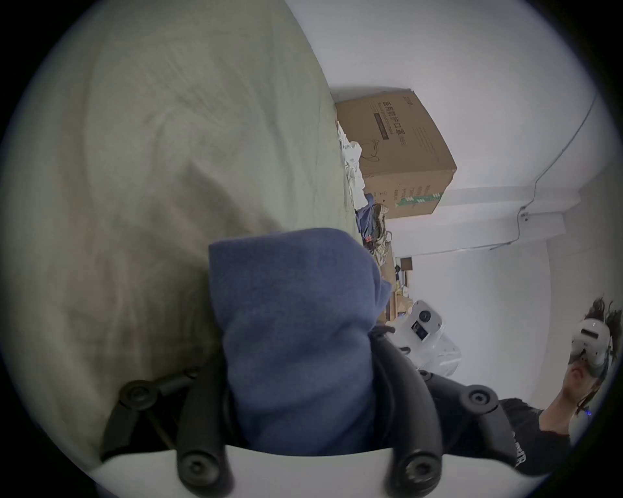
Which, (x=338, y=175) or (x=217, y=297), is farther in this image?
(x=338, y=175)

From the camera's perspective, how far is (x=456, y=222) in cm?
246.0

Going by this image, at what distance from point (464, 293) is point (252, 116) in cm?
378.1

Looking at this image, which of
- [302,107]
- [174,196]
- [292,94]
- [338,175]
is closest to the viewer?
[174,196]

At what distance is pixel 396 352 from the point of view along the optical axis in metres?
0.07

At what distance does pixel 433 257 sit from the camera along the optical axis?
2.78 metres

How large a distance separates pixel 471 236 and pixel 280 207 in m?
3.70

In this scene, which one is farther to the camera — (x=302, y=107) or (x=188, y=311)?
(x=302, y=107)

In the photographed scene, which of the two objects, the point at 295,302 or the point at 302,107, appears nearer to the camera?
the point at 295,302

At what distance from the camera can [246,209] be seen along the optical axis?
10.5 cm

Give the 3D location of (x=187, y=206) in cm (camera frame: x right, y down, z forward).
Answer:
(-5.3, -1.9, 6.7)

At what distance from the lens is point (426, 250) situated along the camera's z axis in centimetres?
272.4

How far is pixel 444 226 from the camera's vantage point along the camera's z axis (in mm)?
2616

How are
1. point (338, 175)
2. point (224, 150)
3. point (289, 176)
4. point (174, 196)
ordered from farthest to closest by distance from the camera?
point (338, 175)
point (289, 176)
point (224, 150)
point (174, 196)

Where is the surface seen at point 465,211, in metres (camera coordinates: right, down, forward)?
(2.194, -0.547, 1.992)

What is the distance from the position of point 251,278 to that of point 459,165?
2080 mm

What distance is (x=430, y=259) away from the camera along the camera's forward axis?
109.79 inches

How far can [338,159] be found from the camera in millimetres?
493

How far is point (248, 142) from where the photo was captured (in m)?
0.11

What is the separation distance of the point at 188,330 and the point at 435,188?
3.272ft

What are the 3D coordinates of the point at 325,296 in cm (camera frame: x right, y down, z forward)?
(0.5, 1.6, 6.1)

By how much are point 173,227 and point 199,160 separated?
0.04 meters

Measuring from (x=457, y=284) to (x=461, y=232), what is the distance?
3.004 feet
